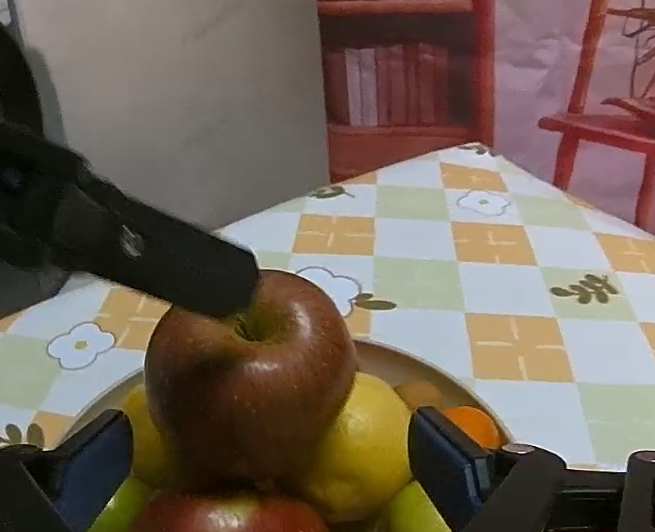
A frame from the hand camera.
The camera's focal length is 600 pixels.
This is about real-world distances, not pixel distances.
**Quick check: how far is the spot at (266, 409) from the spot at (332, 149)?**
66.3 centimetres

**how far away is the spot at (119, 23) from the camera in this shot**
103.6 centimetres

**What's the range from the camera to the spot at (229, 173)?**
118.1 centimetres

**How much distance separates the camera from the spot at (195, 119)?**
112.9 centimetres

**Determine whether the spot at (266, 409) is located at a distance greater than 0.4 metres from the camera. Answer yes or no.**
no

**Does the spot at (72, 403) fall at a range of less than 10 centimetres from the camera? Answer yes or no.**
no

